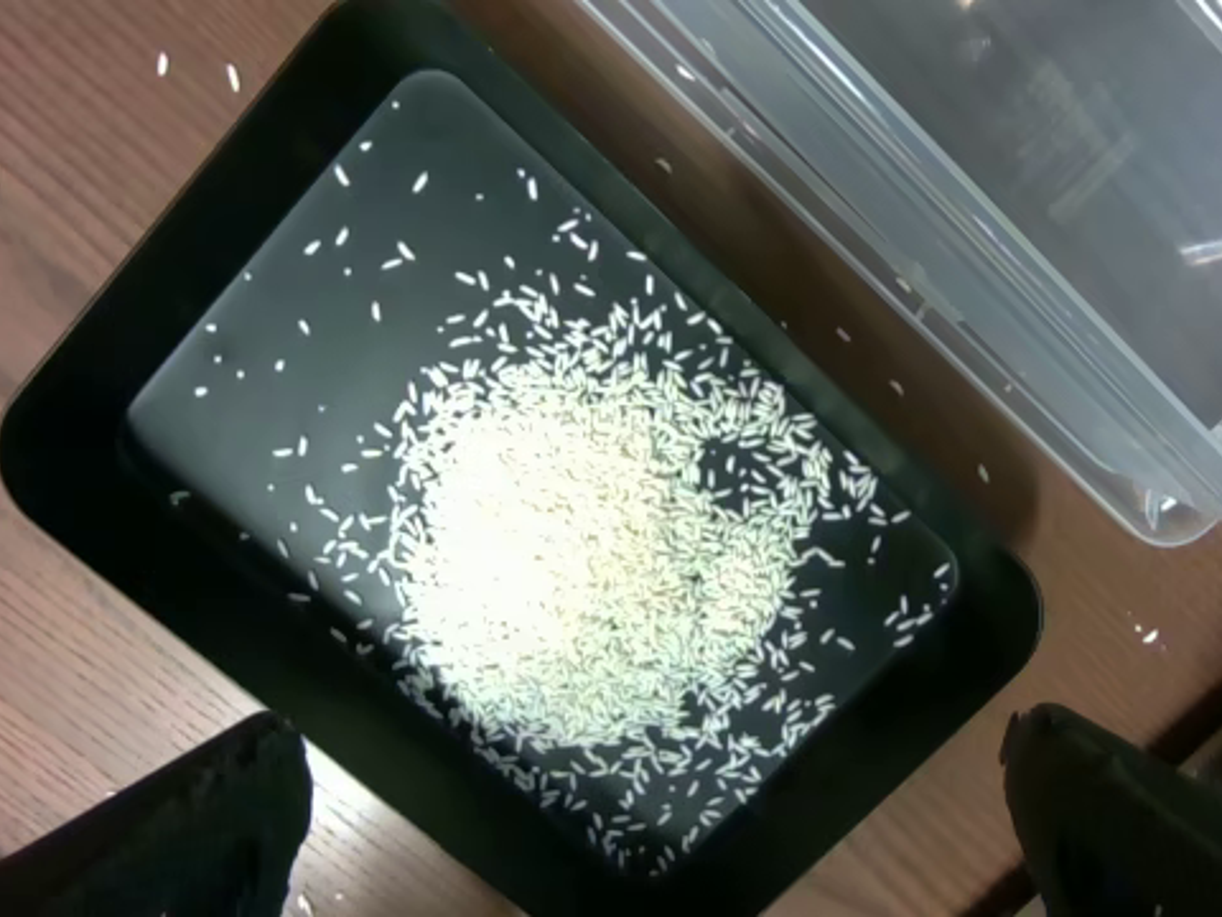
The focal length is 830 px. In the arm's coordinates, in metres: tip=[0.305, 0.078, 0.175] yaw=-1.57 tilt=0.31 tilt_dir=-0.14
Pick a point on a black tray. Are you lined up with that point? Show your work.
Black tray: pixel (92, 469)
Spot straight below the gripper: (623, 477)
Error right in the image ≈ -0.170 m
Error up in the image ≈ 0.003 m
Image right, in the arm's axes = (cos(yaw), sin(yaw)) = (cos(-1.57), sin(-1.57)) = (0.001, -1.000)
Image up, in the arm's axes = (-sin(yaw), cos(yaw)) = (1.000, 0.001)
Move = error right · image right + error up · image up = -0.170 · (0.001, -1.000) + 0.003 · (1.000, 0.001) = (0.003, 0.170) m
New position = tip + move = (0.305, 0.078) + (0.003, 0.170) = (0.308, 0.248) m
Distance to move = √(0.003² + 0.170²) = 0.170 m
Lined up (within 0.02 m)? 0.170 ≥ 0.02, so no
